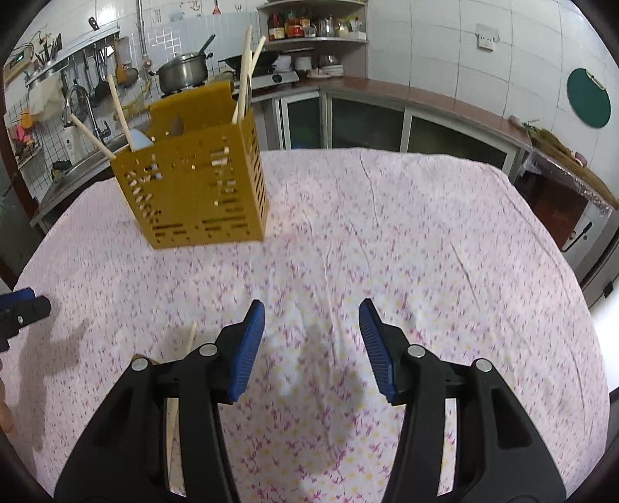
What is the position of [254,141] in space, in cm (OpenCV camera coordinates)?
(-5.7, -11.0, 22.8)

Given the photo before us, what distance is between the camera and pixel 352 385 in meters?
0.148

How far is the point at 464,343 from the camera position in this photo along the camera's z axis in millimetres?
157

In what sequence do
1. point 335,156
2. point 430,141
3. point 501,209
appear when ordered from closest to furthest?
point 501,209 < point 335,156 < point 430,141

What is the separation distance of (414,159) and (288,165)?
224mm

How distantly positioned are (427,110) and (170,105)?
975mm

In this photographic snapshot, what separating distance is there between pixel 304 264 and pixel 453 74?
1.555 metres

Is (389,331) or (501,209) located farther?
(501,209)

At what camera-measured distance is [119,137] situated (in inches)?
32.72

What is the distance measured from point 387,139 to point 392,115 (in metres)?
0.142

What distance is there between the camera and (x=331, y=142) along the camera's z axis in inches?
52.93

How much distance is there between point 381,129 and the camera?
1.071 m

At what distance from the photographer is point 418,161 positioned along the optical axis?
375 millimetres

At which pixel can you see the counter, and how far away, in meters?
[425,252], 0.230 meters

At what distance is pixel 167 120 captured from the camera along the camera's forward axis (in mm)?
217

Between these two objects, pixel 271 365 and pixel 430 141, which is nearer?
pixel 271 365

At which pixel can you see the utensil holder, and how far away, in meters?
[193,185], 0.206 meters

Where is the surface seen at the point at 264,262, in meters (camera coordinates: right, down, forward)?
(-0.045, 0.016, 0.234)

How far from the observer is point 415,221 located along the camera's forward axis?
264mm
